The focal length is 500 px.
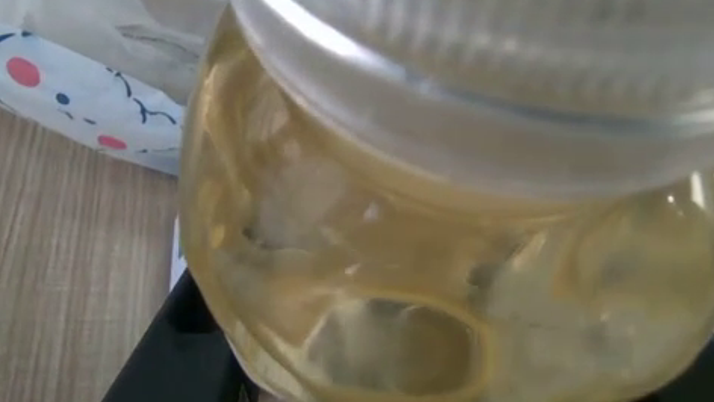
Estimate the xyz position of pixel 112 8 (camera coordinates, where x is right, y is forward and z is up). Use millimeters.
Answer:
(-160, 324, 127)

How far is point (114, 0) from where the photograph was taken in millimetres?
327

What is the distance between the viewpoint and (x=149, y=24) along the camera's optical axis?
1.121 ft

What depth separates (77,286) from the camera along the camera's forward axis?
0.733ft

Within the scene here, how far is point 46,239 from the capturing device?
0.745 feet

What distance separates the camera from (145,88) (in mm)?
233

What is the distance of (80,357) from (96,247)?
0.177 feet

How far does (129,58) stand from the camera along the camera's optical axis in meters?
0.311

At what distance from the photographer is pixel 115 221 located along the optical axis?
0.250m

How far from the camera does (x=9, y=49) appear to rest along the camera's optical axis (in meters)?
0.215

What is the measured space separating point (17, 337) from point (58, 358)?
18mm

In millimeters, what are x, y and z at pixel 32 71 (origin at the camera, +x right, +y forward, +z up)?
(-147, 223, 59)

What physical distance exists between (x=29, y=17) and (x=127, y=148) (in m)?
0.105

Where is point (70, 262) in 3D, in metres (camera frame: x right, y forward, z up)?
(-0.133, 0.228, -0.028)

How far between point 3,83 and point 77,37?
0.252 feet

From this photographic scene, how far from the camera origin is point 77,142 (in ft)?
0.859

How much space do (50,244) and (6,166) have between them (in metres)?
0.046
